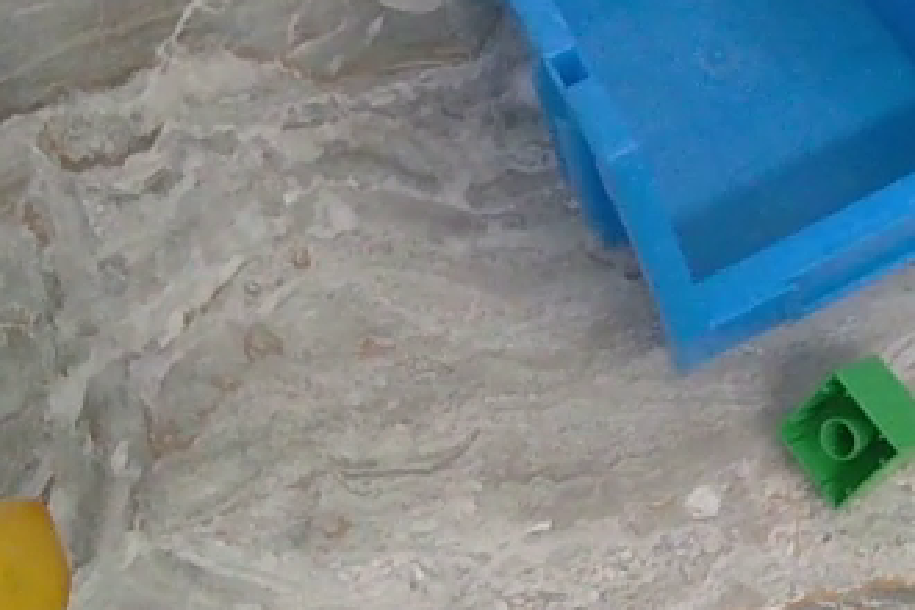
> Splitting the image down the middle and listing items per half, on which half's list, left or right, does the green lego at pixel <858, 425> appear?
Right.
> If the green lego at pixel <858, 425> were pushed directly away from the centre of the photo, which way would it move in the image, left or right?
Right.
